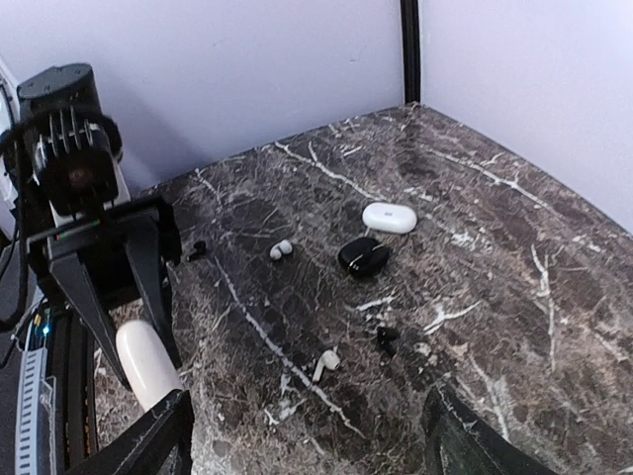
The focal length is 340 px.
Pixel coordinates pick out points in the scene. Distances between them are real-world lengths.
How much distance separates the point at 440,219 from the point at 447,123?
31.2 centimetres

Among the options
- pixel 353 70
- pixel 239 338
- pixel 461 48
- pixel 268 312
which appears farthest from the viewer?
pixel 353 70

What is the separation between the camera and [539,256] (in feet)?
1.121

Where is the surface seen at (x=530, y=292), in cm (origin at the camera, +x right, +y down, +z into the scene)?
(24.2, 5.8, 31.0)

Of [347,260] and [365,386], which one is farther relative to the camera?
[347,260]

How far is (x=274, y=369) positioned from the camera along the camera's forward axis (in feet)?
0.981

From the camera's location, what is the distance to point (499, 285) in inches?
12.82

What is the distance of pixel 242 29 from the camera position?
539 millimetres

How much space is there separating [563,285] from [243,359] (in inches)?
14.05

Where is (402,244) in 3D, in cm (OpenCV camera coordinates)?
(11.3, 0.8, 39.3)

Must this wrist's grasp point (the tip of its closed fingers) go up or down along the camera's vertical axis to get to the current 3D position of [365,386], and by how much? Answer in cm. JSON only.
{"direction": "down", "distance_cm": 7.7}

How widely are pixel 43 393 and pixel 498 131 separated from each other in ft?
2.710

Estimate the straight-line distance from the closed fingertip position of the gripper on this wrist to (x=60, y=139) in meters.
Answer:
0.136

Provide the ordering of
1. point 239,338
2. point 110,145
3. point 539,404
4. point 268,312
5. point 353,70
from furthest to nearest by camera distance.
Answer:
point 353,70 → point 268,312 → point 239,338 → point 539,404 → point 110,145

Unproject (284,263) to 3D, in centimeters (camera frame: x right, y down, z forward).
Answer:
(-2.7, 3.0, 39.8)

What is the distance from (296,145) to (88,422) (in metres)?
0.546

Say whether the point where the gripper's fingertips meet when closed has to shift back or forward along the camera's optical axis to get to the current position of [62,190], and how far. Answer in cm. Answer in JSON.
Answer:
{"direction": "forward", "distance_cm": 3.0}

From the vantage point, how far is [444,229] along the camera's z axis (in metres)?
0.401

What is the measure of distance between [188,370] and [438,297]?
10.43 inches

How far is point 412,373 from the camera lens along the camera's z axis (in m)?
0.275

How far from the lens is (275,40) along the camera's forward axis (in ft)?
1.887

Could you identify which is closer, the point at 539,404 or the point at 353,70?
the point at 539,404

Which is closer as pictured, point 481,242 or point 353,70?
point 481,242

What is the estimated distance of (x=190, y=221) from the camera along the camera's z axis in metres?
0.491

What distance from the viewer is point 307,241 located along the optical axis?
42.0cm

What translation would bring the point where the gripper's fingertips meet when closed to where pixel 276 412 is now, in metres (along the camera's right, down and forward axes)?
(-0.027, 0.098, 0.173)

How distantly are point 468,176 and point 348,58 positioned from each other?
0.376m
